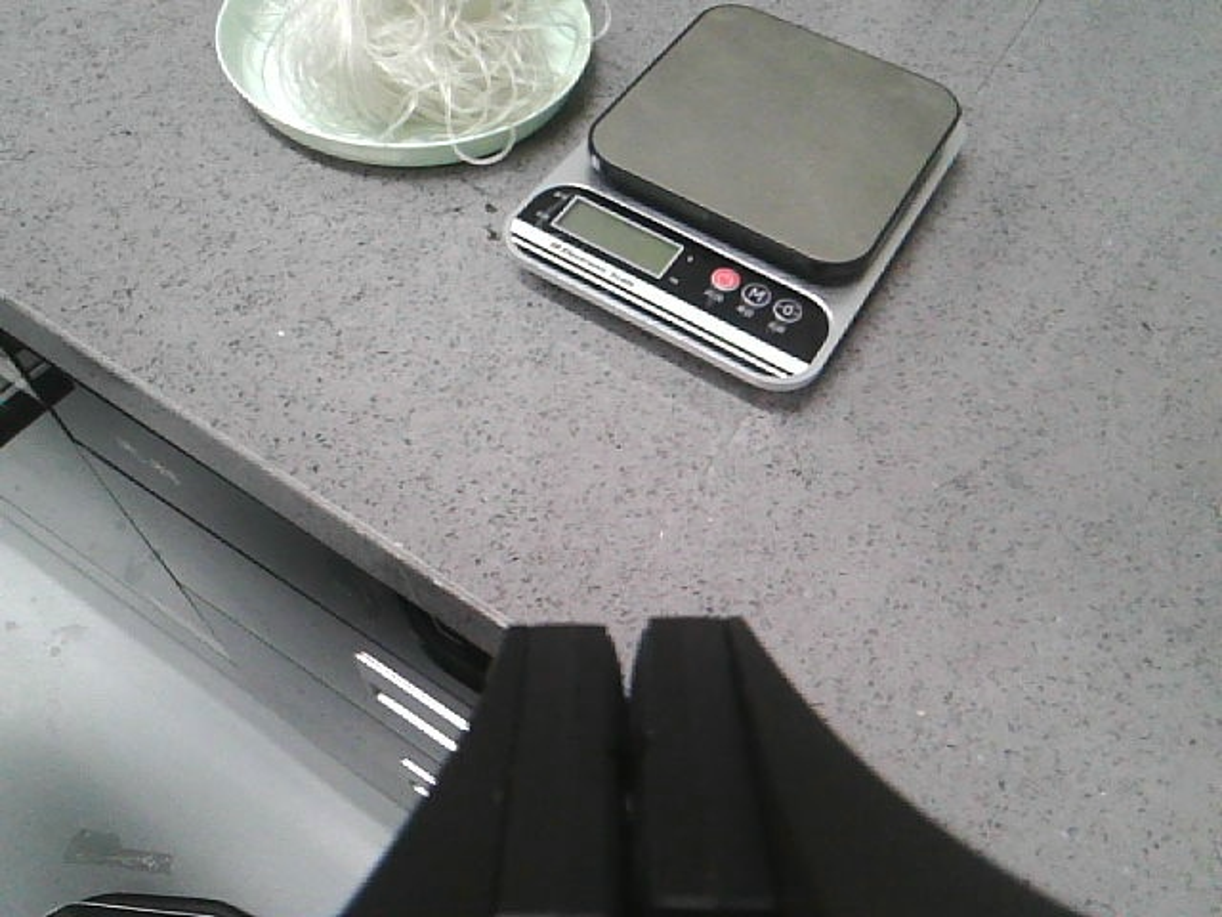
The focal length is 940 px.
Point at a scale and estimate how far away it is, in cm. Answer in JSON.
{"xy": [739, 199], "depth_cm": 40.1}
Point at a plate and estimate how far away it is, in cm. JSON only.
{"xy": [243, 46], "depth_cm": 46.5}
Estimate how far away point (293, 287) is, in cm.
40.0
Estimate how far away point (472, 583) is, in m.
0.333
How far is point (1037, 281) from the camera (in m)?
0.439
